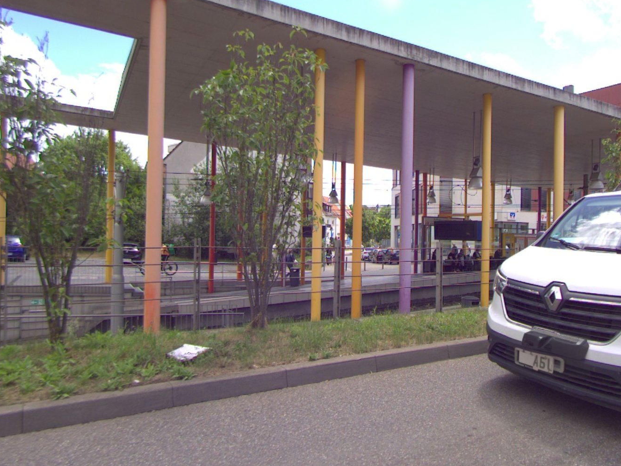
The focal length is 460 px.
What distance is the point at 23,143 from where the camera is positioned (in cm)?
415

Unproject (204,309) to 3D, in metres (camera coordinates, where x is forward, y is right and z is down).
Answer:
(19.57, -4.43, 3.09)

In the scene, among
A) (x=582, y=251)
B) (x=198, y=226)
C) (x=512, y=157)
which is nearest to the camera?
(x=582, y=251)

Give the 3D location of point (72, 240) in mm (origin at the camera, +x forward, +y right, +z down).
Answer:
(4523, -2287, 68)

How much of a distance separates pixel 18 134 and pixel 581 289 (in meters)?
5.13

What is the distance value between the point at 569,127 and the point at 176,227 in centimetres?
2687

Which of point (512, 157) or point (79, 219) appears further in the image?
point (512, 157)

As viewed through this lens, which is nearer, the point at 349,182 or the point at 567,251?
the point at 567,251

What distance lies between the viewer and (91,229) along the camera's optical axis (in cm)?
500

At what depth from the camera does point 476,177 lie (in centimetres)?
1445

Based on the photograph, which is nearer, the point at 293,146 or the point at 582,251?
the point at 582,251

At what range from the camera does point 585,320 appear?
3.89 meters

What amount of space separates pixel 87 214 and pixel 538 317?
4563mm

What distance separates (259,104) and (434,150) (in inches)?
709

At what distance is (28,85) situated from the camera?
447 centimetres

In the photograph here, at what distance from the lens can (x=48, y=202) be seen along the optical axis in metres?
4.35

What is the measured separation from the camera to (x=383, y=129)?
17973 millimetres

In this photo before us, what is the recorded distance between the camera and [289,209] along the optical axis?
5.41 metres

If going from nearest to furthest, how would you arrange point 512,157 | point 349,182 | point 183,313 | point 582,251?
point 582,251
point 349,182
point 183,313
point 512,157

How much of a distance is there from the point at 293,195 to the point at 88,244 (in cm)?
222

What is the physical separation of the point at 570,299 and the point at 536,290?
42cm

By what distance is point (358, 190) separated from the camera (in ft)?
35.9

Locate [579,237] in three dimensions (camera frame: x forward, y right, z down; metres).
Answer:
(4.98, 2.97, 0.05)
